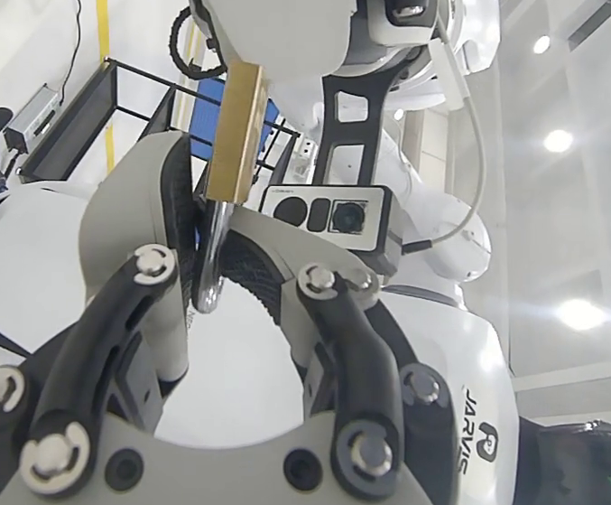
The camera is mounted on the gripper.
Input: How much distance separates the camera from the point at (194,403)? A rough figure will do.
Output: I'd say 46cm.
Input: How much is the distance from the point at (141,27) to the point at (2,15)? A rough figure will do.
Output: That's roughly 267cm.
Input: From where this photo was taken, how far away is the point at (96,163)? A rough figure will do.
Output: The point at (96,163) sits about 275cm away.
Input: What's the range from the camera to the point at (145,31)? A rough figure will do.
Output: It's 255cm away.
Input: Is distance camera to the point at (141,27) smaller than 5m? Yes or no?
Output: yes
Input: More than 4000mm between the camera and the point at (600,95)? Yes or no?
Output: yes
